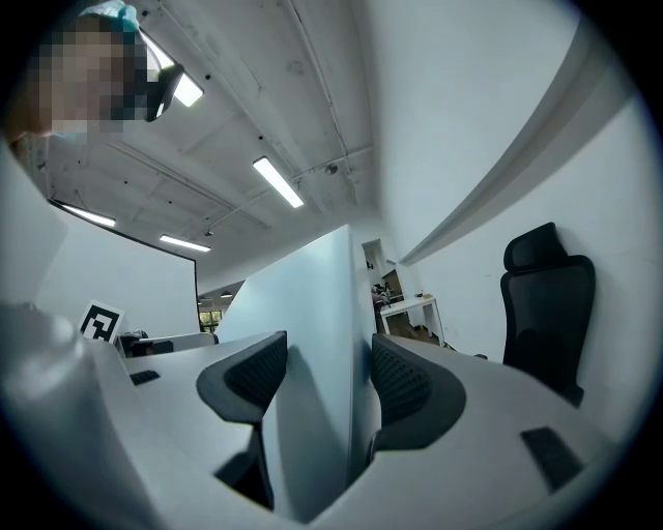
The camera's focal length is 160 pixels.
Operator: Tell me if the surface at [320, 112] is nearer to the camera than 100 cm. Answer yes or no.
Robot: No.
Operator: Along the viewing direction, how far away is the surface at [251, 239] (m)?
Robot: 4.545
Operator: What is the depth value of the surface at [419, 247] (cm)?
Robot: 191.4
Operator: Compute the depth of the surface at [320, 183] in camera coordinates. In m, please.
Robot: 2.959
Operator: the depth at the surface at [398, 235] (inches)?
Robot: 97.7
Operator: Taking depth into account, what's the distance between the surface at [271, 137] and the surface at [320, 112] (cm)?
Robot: 71.2
